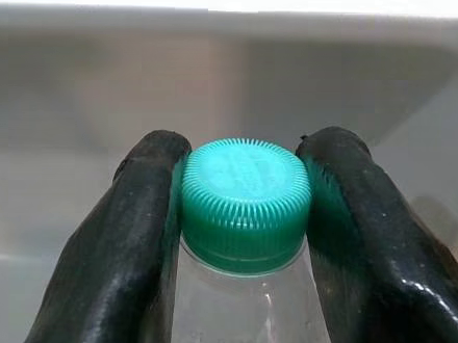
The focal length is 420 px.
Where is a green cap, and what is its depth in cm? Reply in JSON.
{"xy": [246, 187], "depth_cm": 8.3}
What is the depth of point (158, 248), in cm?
6.2
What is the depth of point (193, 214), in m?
0.083
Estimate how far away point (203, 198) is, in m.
0.082
